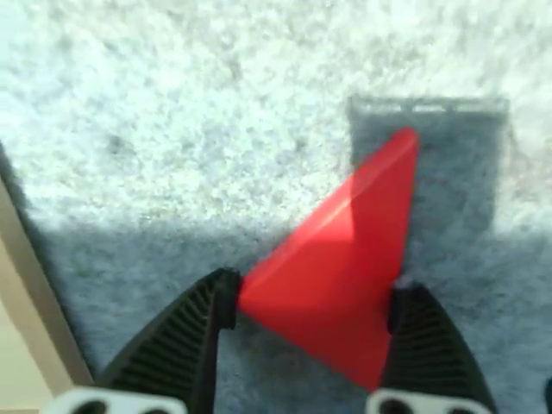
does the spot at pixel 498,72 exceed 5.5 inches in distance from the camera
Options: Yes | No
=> No
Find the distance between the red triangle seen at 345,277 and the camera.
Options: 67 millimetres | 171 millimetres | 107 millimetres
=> 107 millimetres
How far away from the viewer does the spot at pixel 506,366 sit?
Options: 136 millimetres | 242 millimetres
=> 136 millimetres
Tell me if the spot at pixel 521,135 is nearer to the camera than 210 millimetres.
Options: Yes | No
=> Yes
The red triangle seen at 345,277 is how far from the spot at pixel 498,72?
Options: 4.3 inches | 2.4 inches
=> 2.4 inches
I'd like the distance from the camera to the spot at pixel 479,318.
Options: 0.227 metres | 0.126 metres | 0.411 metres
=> 0.126 metres
